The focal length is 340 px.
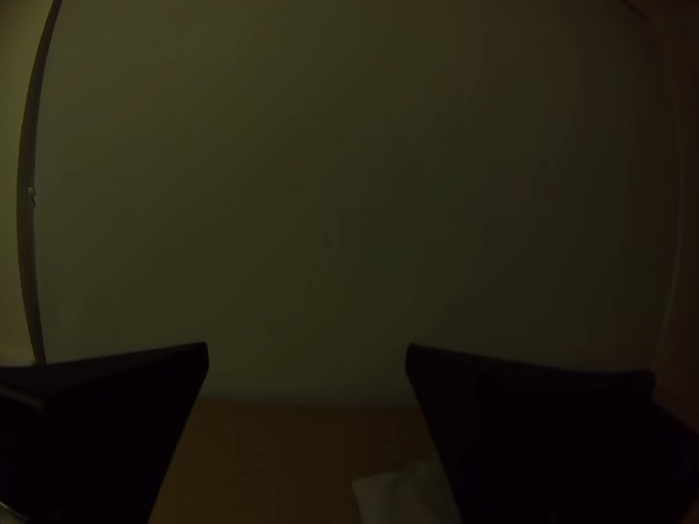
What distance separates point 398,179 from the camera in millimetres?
576

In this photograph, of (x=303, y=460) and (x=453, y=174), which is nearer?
(x=303, y=460)

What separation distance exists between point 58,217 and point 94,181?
12.5 cm

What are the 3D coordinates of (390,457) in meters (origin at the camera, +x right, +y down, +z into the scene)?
(0.074, 0.308, 0.465)

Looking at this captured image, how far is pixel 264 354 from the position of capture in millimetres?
595

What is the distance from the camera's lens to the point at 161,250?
53.8cm

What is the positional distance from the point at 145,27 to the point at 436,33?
1.910ft

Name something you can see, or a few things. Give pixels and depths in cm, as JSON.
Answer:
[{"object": "shirt", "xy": [407, 495], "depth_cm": 35.7}]

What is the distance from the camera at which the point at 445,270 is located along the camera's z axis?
0.62 m

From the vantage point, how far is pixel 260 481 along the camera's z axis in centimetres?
38.6

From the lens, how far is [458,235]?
0.61 metres

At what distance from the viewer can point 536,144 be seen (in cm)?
60.0

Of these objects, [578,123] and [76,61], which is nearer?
[76,61]

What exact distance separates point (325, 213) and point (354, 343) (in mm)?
243

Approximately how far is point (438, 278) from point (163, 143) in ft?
1.85

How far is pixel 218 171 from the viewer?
532 millimetres

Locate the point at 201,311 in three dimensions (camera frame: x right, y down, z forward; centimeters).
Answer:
(-26.8, 9.2, 56.6)

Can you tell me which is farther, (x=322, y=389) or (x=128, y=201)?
(x=322, y=389)
